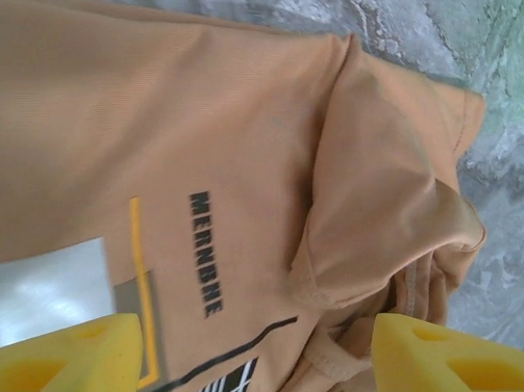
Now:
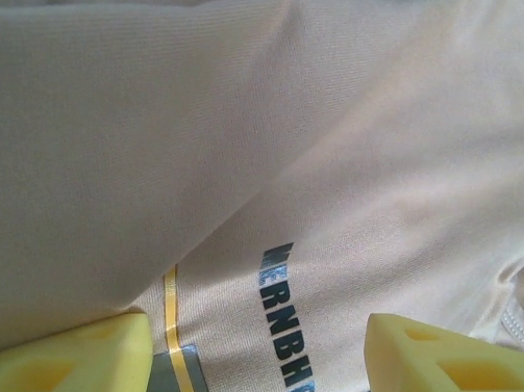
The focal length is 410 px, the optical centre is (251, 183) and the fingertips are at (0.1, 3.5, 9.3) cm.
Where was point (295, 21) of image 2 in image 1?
[206, 40]
